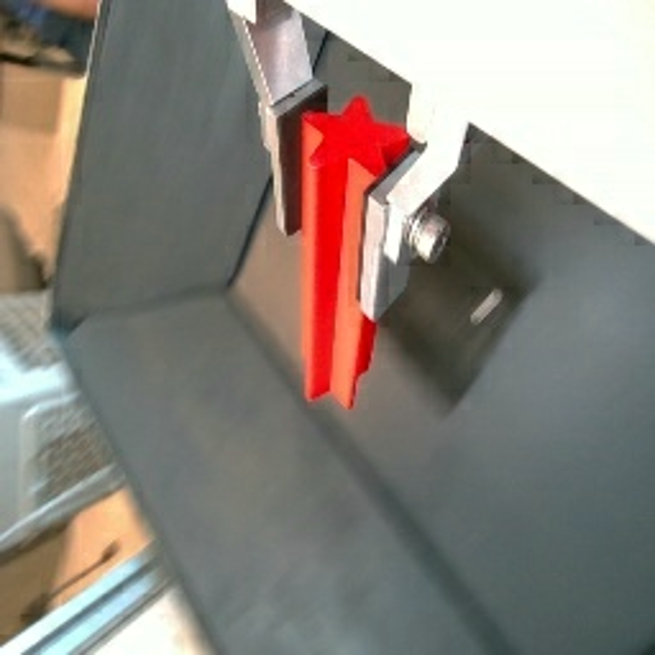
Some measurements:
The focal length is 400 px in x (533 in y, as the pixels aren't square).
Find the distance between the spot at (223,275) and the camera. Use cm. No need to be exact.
53 cm
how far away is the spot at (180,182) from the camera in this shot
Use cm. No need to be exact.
48 cm
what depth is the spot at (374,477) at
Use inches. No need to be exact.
18 in
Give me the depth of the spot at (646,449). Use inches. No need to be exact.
12 in
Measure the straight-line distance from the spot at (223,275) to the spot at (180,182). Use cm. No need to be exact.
10 cm
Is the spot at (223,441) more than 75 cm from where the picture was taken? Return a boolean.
false
